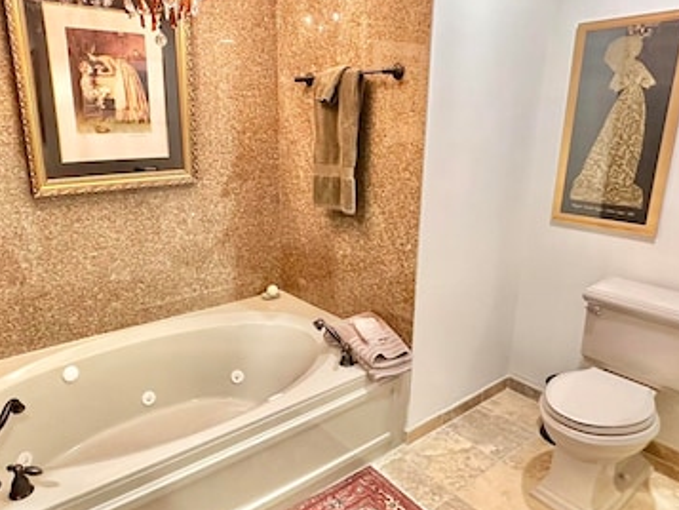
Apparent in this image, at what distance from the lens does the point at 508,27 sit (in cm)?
205

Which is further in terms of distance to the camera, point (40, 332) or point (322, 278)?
point (322, 278)

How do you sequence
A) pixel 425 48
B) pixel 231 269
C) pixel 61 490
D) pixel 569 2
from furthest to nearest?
pixel 231 269 > pixel 569 2 > pixel 425 48 > pixel 61 490

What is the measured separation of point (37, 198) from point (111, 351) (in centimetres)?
73

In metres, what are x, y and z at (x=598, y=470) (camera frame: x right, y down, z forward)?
(0.92, 0.78, 1.88)

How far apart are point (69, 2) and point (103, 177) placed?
0.69 m

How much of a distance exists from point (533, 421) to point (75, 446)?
2119 millimetres

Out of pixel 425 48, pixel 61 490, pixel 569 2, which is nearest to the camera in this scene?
pixel 61 490

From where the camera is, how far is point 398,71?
6.27ft

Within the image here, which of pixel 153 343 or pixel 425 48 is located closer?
pixel 425 48

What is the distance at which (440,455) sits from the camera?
7.23ft

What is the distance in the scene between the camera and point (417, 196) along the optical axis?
6.46ft

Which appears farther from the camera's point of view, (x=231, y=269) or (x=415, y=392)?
(x=231, y=269)

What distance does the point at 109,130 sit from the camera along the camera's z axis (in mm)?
1995

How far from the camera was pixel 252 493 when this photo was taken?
174 cm

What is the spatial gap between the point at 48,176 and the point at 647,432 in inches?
96.6

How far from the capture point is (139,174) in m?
2.13

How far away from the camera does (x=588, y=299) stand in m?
2.12

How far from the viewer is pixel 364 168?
2165 millimetres

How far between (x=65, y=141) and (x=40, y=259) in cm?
51

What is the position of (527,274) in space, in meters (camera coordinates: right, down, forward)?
(0.92, 0.10, 2.54)

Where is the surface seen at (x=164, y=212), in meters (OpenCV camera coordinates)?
(-0.86, -0.21, 2.27)

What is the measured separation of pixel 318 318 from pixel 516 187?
1132 mm
